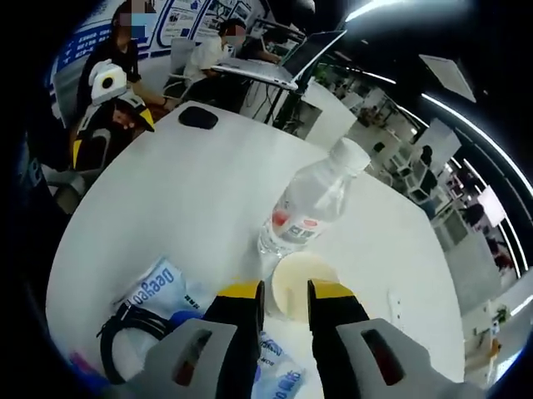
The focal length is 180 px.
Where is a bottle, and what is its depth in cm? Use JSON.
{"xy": [311, 203], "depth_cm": 15.5}
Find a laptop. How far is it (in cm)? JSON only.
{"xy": [284, 75], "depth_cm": 48.4}
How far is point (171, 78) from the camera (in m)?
1.125
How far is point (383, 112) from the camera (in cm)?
392.5
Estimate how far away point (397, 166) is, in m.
2.860
